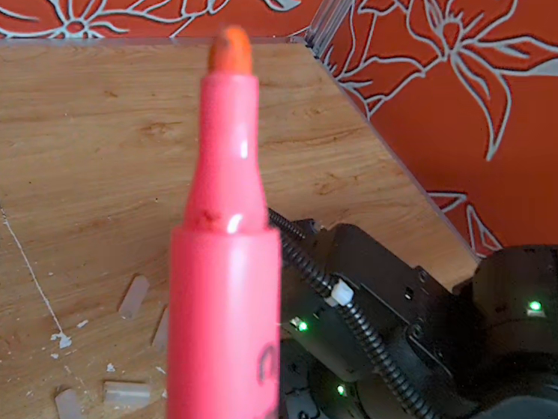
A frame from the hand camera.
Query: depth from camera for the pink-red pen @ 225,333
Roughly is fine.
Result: About 6 cm.
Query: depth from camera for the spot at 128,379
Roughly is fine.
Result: About 41 cm.
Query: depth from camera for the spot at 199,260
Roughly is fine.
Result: About 6 cm.
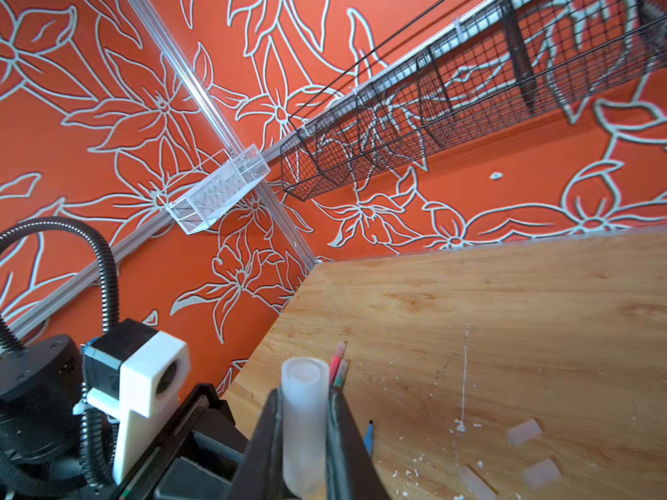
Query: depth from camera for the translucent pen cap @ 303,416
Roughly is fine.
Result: About 8 cm.
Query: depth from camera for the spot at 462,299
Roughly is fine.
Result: About 57 cm.
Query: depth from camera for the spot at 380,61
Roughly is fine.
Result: About 53 cm.
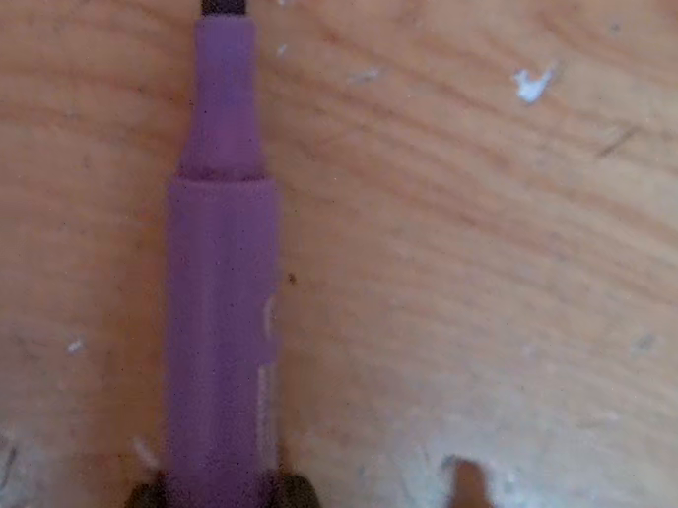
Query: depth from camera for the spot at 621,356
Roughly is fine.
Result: About 11 cm.
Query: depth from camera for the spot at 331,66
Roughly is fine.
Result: About 9 cm.
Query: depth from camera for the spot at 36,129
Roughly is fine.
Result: About 9 cm.
